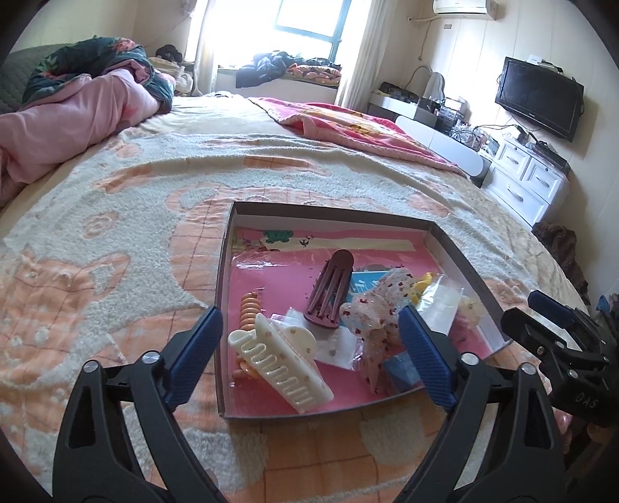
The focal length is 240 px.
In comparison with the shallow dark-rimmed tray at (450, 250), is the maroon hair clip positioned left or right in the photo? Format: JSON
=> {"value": "left"}
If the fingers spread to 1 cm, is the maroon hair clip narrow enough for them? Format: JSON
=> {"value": false}
